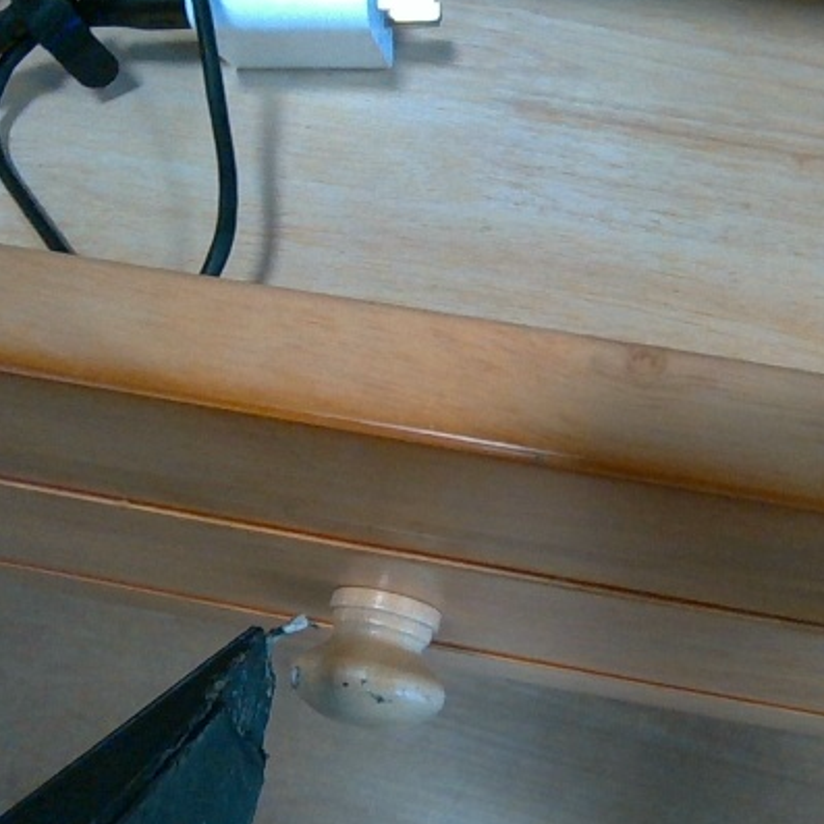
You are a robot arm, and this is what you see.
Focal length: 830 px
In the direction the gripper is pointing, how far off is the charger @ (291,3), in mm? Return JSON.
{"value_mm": 142}
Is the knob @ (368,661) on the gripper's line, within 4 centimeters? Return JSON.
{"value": true}
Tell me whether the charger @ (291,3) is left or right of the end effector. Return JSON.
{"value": "left"}
